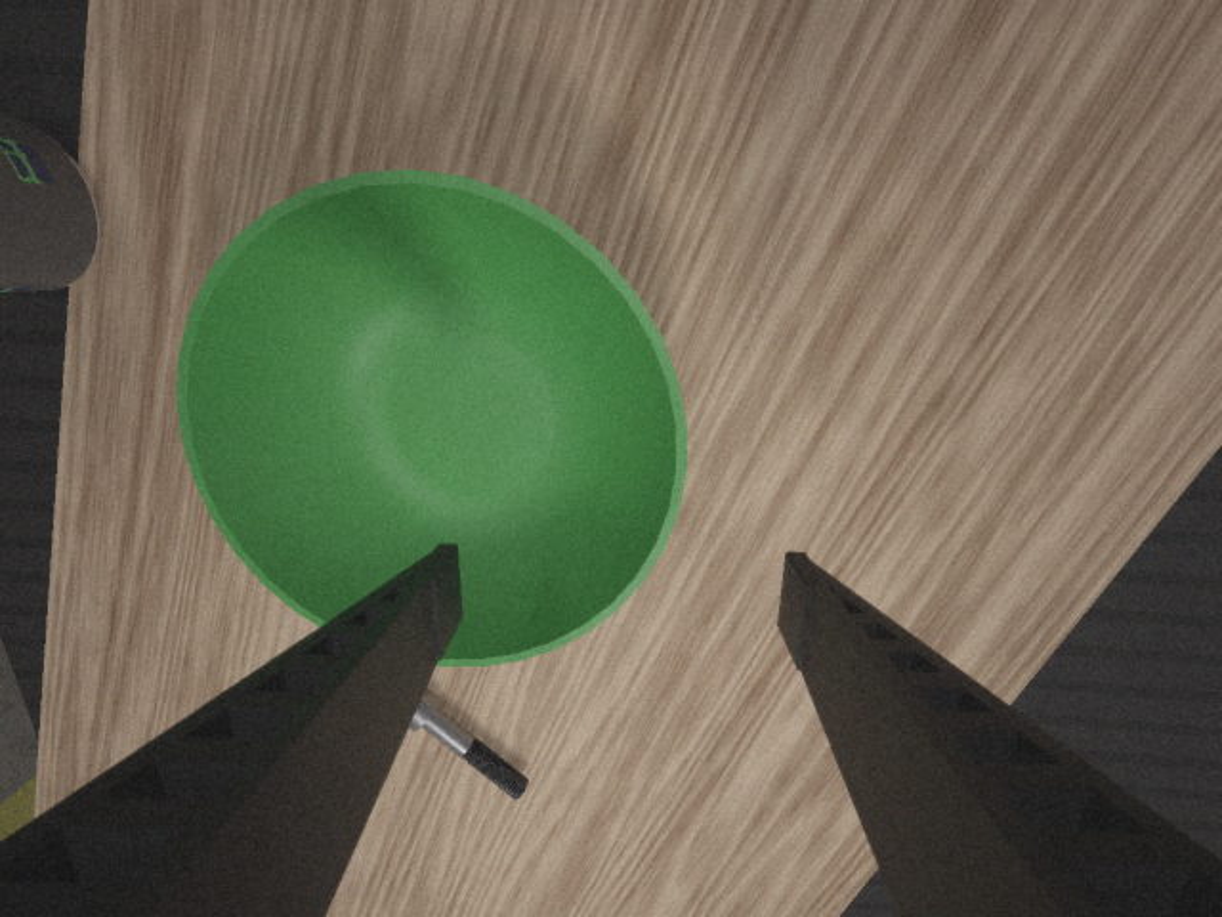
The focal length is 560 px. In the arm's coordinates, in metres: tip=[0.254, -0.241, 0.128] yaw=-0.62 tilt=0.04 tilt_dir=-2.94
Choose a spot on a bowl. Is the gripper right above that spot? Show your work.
Bowl: at (432, 407)
Where the gripper would land: (625, 507)
Error right in the image: about -0.069 m
Error up in the image: about 0.027 m
Image right, in the arm's axes = (cos(yaw), sin(yaw)) = (cos(-0.62), sin(-0.62)) = (0.814, -0.581)
Image up, in the arm's axes = (-sin(yaw), cos(yaw)) = (0.581, 0.814)
Move = error right * image right + error up * image up = -0.069 * (0.814, -0.581) + 0.027 * (0.581, 0.814) = (-0.040, 0.062) m
New position = tip + move = (0.254, -0.241) + (-0.040, 0.062) = (0.214, -0.179) m
Distance to move = sqrt((-0.040)^2 + 0.062^2) = 0.074 m
Lined up (within 0.02 m)? 0.074 >= 0.02, so no
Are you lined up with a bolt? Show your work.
Bolt: at (468, 746)
Where the gripper would land: (625, 507)
Error right in the image: about -0.065 m
Error up in the image: about -0.119 m
Image right, in the arm's axes = (cos(yaw), sin(yaw)) = (cos(-0.62), sin(-0.62)) = (0.814, -0.581)
Image up, in the arm's axes = (-sin(yaw), cos(yaw)) = (0.581, 0.814)
Move = error right * image right + error up * image up = -0.065 * (0.814, -0.581) + (-0.119) * (0.581, 0.814) = (-0.122, -0.059) m
New position = tip + move = (0.254, -0.241) + (-0.122, -0.059) = (0.132, -0.300) m
Distance to move = sqrt((-0.122)^2 + (-0.059)^2) = 0.136 m
Lined up (within 0.02 m)? 0.136 >= 0.02, so no
